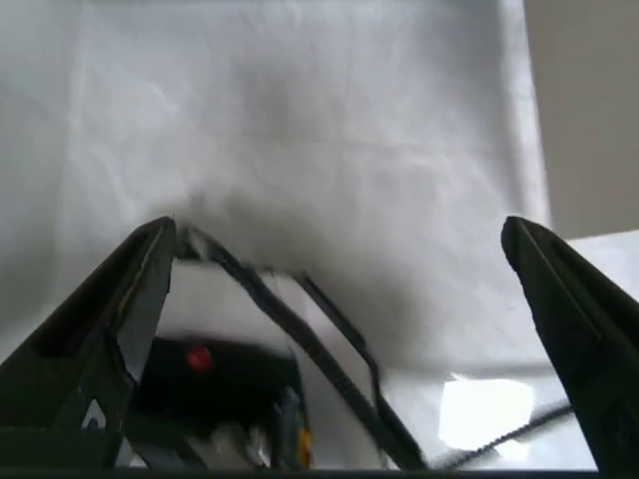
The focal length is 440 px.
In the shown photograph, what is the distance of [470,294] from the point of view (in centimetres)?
76.9

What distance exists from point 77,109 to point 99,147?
0.293 ft

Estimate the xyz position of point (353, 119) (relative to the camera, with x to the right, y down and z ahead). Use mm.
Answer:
(66, -236, 851)

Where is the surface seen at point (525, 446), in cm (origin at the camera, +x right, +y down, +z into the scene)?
(33.8, 34.1, 71.7)

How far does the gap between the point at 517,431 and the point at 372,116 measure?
628 mm

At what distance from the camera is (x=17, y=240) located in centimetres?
80.9

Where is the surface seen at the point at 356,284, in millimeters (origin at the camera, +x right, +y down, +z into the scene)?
(67, 82, 803)

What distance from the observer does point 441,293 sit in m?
0.78

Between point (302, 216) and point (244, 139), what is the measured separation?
0.20 metres

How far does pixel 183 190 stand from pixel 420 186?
0.47m

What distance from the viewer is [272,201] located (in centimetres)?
84.9

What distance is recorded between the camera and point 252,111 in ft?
2.85

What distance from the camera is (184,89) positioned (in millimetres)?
878

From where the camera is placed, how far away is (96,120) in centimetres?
92.0

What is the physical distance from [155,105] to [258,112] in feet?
0.74

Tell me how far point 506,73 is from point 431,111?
140 millimetres

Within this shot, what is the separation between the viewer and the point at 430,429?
2.522 ft

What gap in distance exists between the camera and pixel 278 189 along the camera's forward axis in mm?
851
